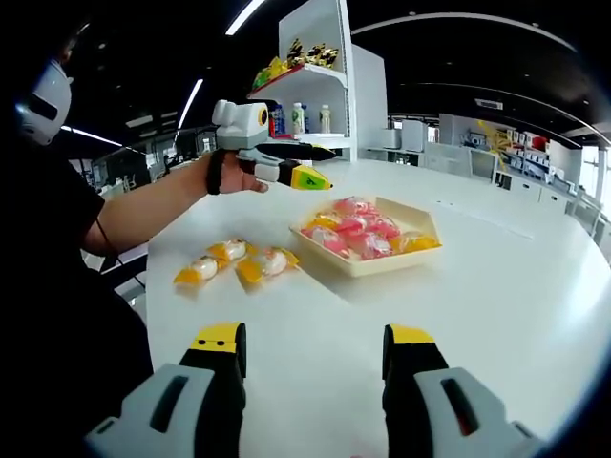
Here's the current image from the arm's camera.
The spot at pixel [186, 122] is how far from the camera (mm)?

4339 mm

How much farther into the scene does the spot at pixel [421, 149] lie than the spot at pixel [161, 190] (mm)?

1760 mm

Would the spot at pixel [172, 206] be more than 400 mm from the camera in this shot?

no

